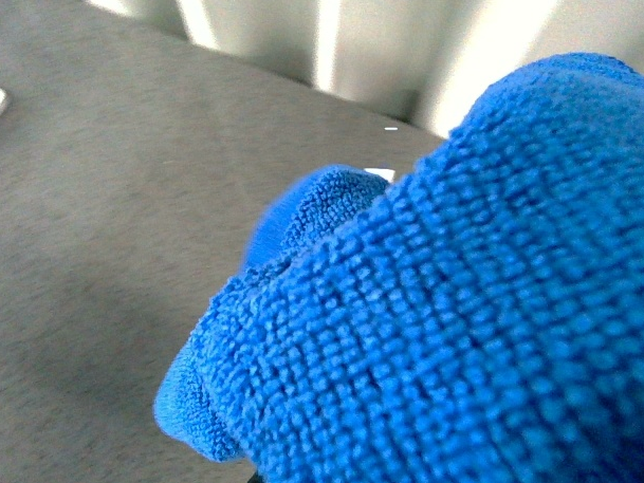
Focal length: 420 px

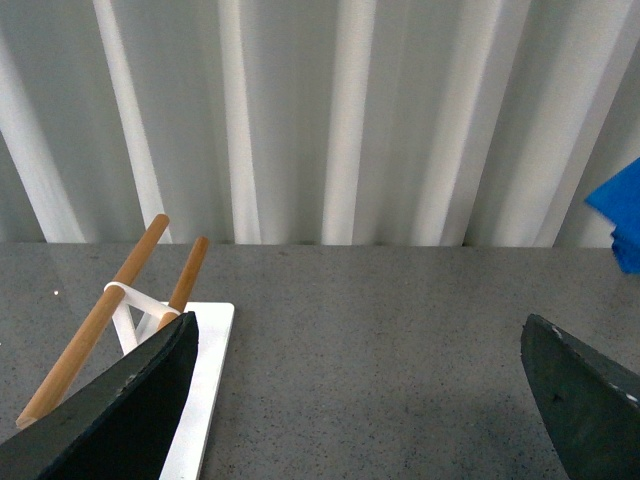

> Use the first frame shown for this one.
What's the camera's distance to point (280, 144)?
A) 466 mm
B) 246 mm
A)
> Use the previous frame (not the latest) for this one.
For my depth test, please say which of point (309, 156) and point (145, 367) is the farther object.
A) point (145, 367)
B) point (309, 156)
B)
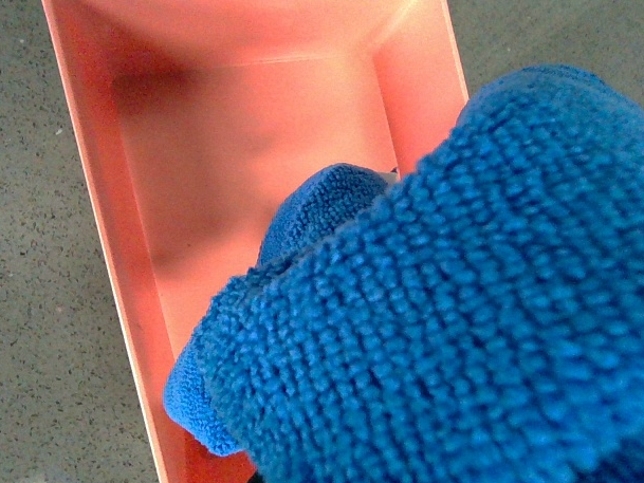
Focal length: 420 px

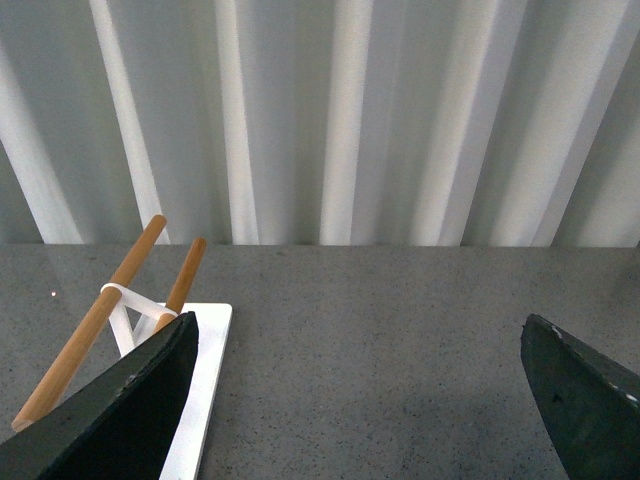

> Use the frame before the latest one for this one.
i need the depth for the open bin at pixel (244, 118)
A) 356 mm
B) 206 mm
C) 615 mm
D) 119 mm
A)
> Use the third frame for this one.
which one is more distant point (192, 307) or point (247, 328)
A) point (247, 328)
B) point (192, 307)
B)
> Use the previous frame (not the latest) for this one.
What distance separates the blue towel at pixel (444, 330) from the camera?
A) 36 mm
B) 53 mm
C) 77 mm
B)
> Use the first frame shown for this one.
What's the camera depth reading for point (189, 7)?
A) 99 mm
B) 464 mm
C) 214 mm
B)
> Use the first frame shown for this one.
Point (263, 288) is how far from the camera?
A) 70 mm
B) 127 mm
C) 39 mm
A)
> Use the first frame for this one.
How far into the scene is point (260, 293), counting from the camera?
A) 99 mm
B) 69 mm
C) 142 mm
B)
